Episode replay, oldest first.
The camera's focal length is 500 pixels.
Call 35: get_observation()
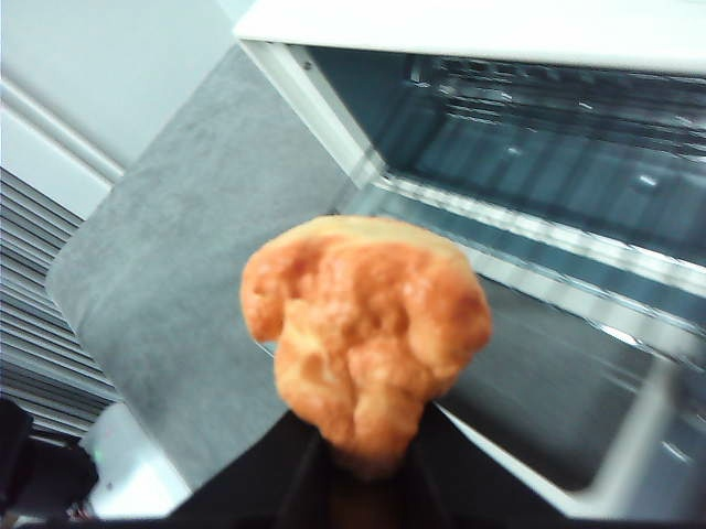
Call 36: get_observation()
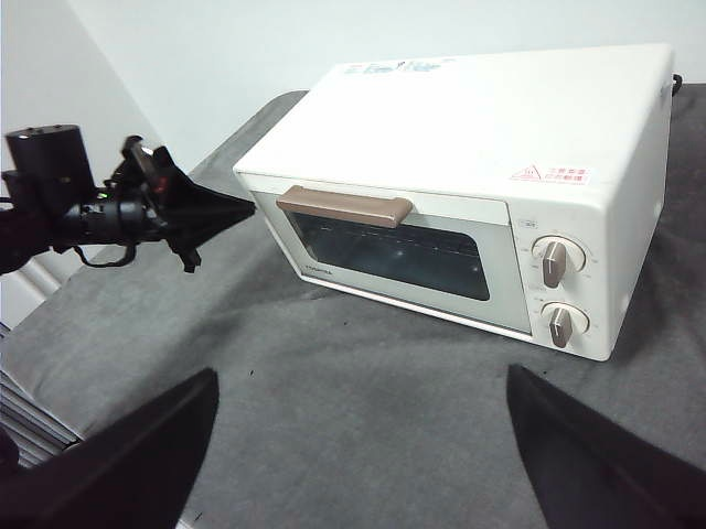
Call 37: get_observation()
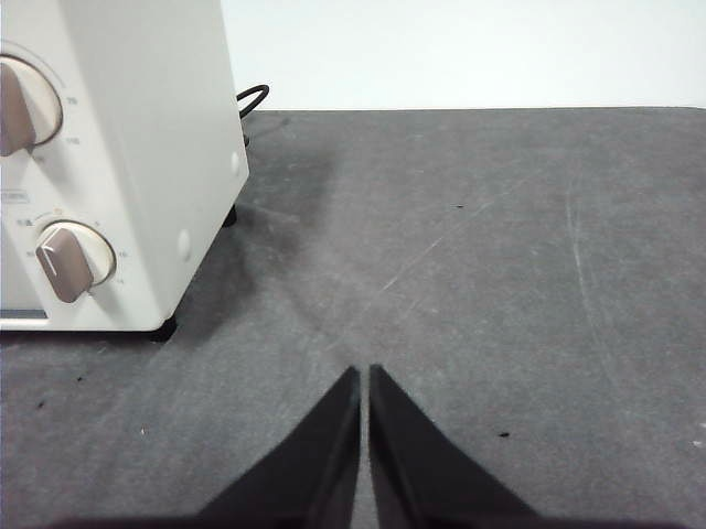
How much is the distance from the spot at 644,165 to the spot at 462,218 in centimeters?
23 centimeters.
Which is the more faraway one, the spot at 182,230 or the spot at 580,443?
The spot at 182,230.
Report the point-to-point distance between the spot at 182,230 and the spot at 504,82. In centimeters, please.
51 centimeters.
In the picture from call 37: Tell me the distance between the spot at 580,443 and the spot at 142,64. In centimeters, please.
28 centimeters.
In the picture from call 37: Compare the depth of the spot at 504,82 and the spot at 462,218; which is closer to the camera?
The spot at 462,218.
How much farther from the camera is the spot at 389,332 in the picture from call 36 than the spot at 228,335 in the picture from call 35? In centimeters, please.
8 centimeters.
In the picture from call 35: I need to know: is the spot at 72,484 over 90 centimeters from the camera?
No.
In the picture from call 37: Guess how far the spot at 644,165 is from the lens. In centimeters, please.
51 centimeters.
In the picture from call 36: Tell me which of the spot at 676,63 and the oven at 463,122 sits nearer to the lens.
The oven at 463,122.
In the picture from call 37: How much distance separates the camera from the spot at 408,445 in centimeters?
8 centimeters.
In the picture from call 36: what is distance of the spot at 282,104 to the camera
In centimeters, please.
111 centimeters.
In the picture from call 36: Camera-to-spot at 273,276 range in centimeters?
69 centimeters.
